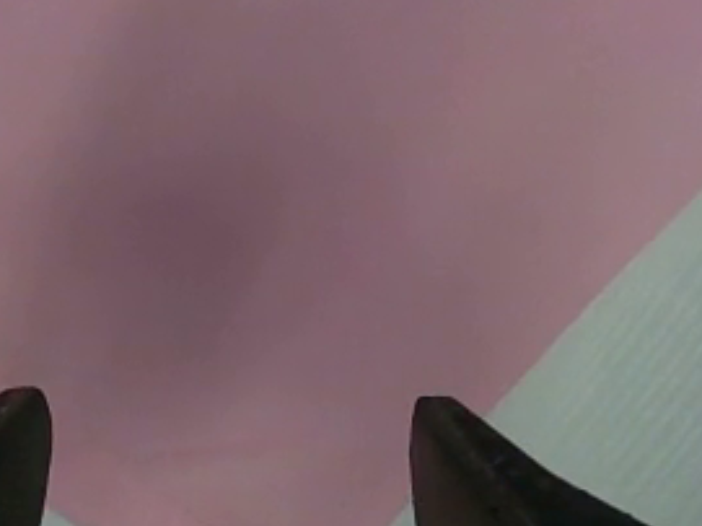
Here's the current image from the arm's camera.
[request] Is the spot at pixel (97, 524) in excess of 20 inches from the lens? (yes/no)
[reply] no
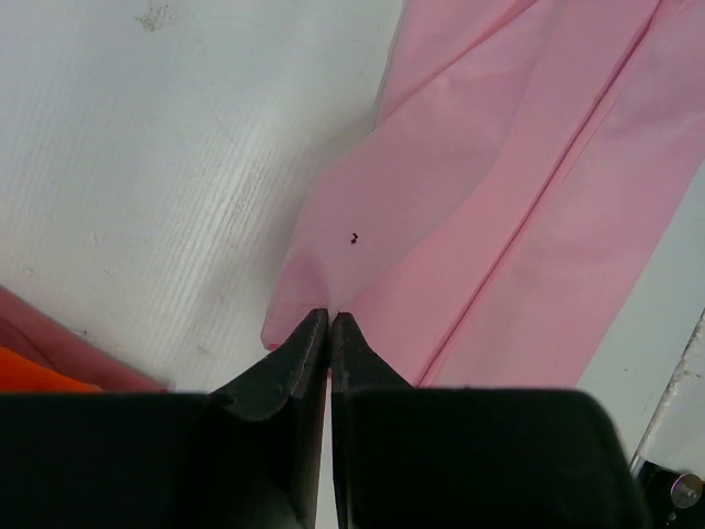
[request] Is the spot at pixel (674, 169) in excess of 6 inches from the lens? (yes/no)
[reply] yes
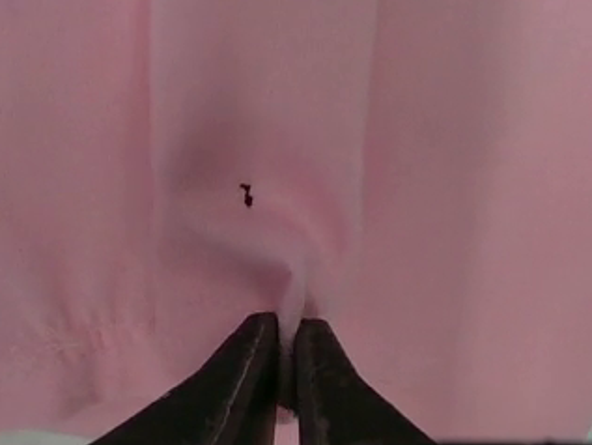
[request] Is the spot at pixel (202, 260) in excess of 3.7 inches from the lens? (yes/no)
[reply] yes
